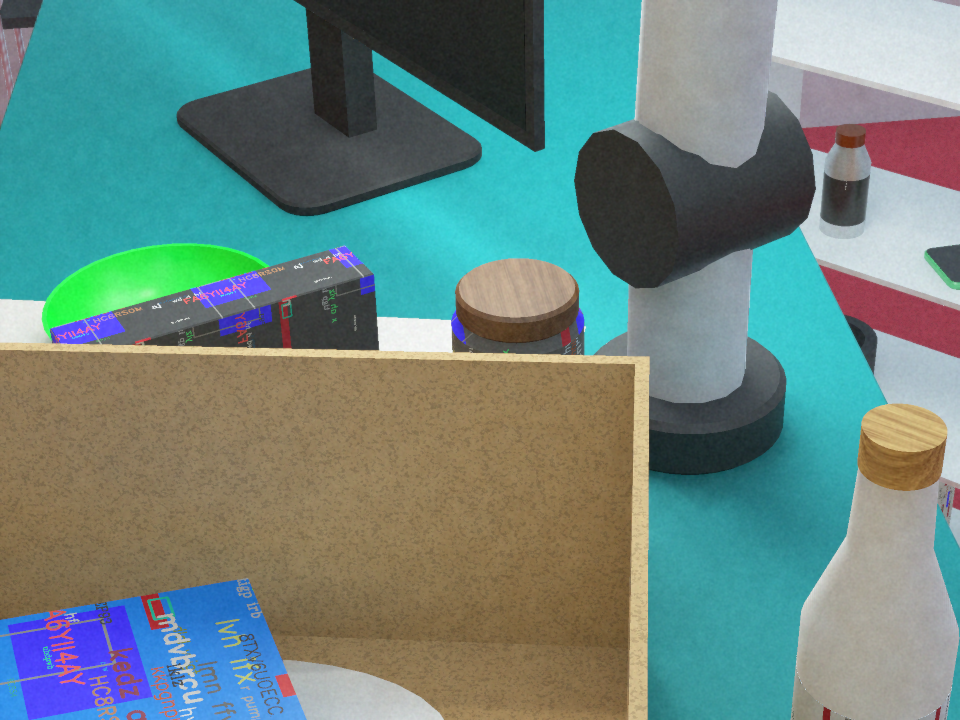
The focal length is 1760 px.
[request] How far is the monitor at (388, 132) from me, looking through this camera in feet? Roughly is fine. Leave out the unit.
[reply] 4
[request] How far is the bottle at (883, 587) from me, looking through this camera in feet? Roughly is fine. Leave out the unit.
[reply] 2
[request] How far is the spot at pixel (909, 49) from me, looking through this camera in feet? Roughly is fine. Leave out the unit.
[reply] 6
[request] How far is the spot at pixel (381, 10) from me, looking through this camera in feet? Roughly is fine. Leave out the unit.
[reply] 4
[request] How far is the spot at pixel (633, 22) from me, looking through this camera in feet? Roughly is fine. Leave out the unit.
[reply] 5
[request] How far is the spot at pixel (168, 325) from me, looking through this camera in feet? Roughly is fine. Leave out the unit.
[reply] 3
